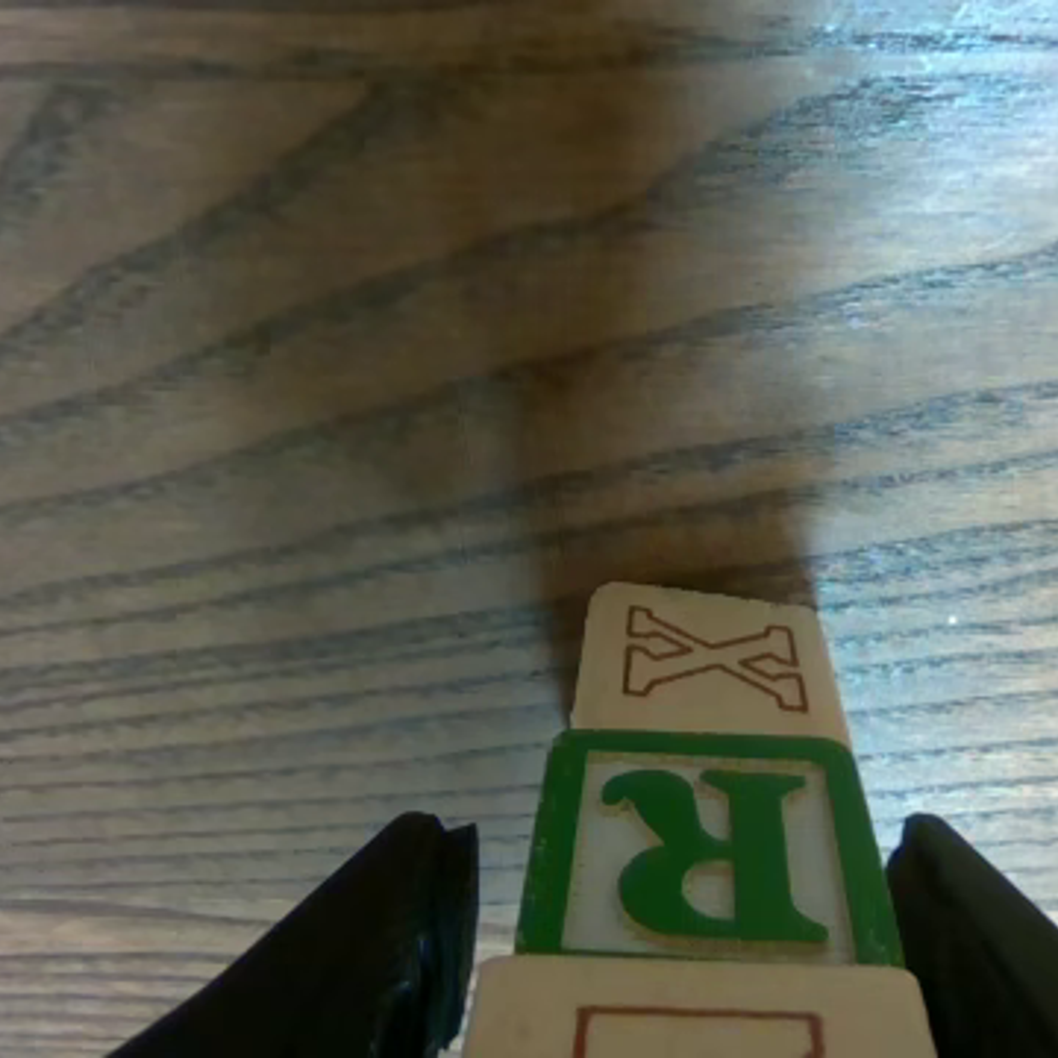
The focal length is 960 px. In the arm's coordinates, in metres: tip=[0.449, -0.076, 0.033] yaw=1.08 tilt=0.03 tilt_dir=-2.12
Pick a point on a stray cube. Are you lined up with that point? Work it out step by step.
Stray cube: pixel (700, 662)
Where the gripper would land: (652, 661)
Gap right in the image ≈ 0.006 m
Gap up in the image ≈ 0.011 m
Image right, in the arm's axes = (cos(yaw), sin(yaw)) = (cos(1.08), sin(1.08)) = (0.471, 0.882)
Image up, in the arm's axes = (-sin(yaw), cos(yaw)) = (-0.882, 0.471)
Move = gap right * image right + gap up * image up = 0.006 * (0.471, 0.882) + 0.011 * (-0.882, 0.471) = (-0.007, 0.010) m
New position = tip + move = (0.449, -0.076) + (-0.007, 0.010) = (0.442, -0.066) m
Distance to move = sqrt((-0.007)^2 + 0.010^2) = 0.012 m
Lined up (within 0.02 m)? 0.012 < 0.02, so yes
